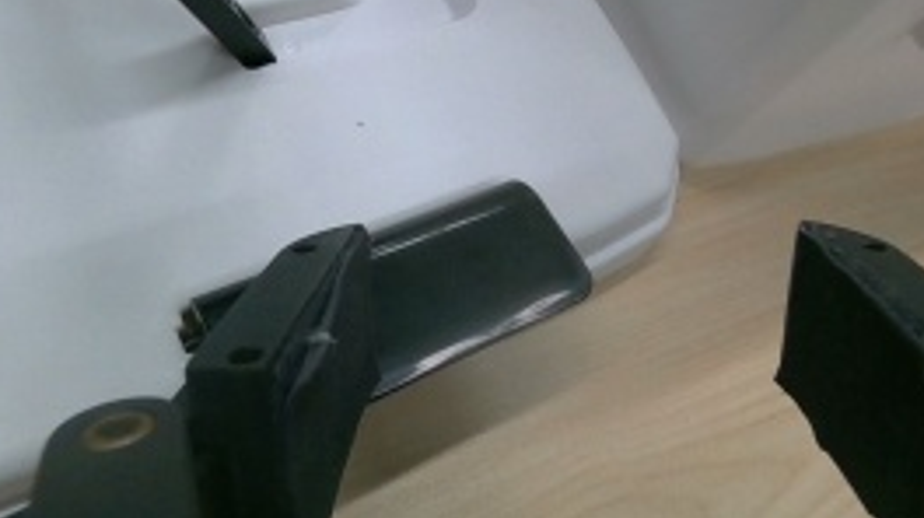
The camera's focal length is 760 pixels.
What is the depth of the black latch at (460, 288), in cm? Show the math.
Actual size: about 2.8 cm
Edges: (425, 214), (487, 344)
Size in the image = sqrt((487 - 425)^2 + (344 - 214)^2) = 144 px
Distance from the camera = focal length * actual size / size in the image = 760 * 2.8 / 144 = 14.8 cm
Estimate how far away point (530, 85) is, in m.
0.181
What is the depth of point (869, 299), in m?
0.082
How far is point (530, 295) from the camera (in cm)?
14.2
